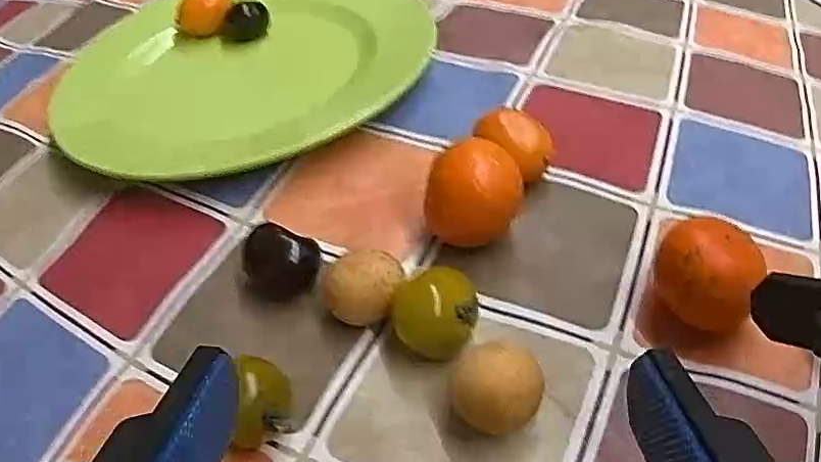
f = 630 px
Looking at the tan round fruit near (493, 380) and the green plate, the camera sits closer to the tan round fruit.
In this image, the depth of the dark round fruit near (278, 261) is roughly 21 cm.
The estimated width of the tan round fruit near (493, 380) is 3 cm.
